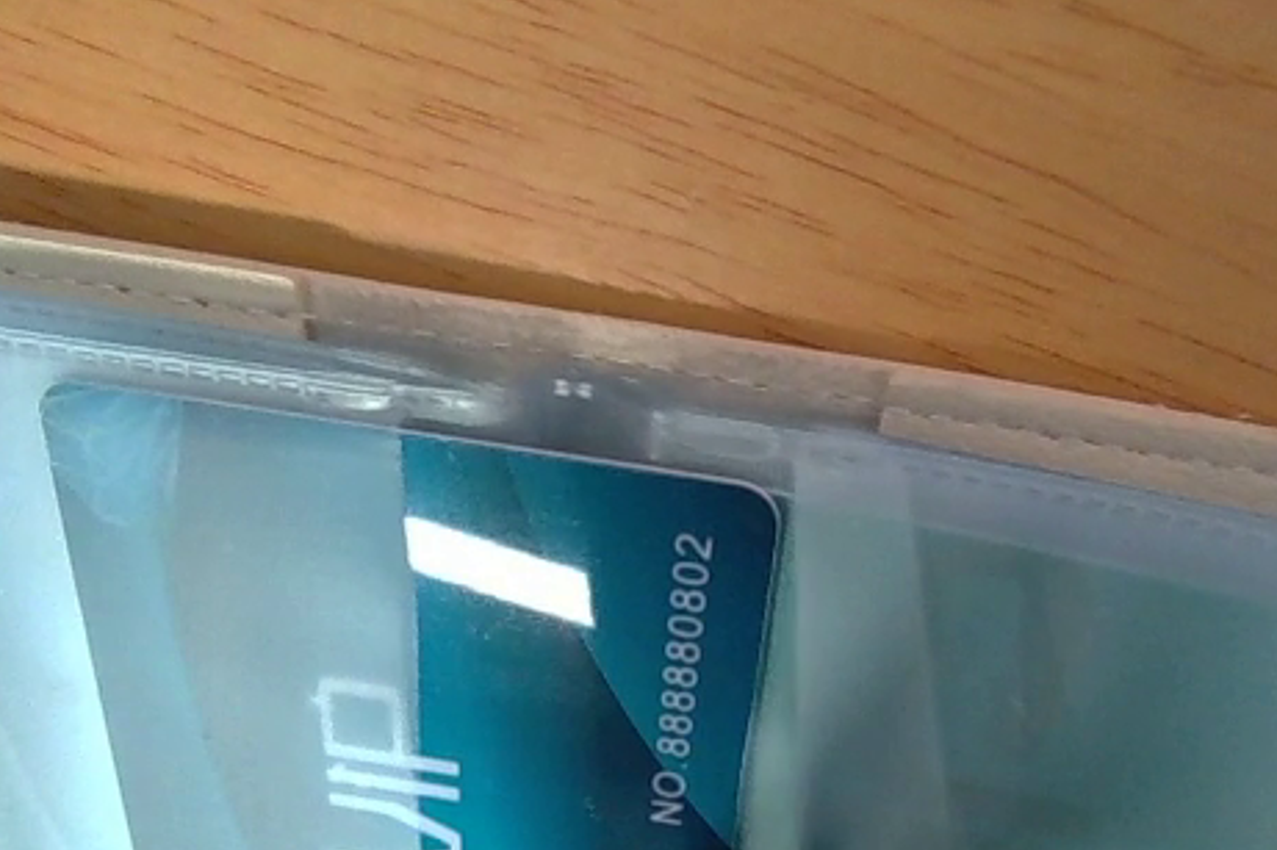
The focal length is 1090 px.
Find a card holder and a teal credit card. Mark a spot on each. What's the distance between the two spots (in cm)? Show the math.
Card holder: pixel (1211, 760), depth ≈ 8.4 cm
Teal credit card: pixel (430, 682), depth ≈ 8.6 cm
Difference across the image ≈ 6.1 cm
Depth difference = 8.6 - 8.4 = 0.2 cm
Straight-line distance = sqrt(difference across the image^2 + depth difference^2) = sqrt(6.1^2 + 0.2^2) = 6.1 cm
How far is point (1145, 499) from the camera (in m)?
0.08
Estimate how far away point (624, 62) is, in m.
0.07
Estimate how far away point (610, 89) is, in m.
0.07
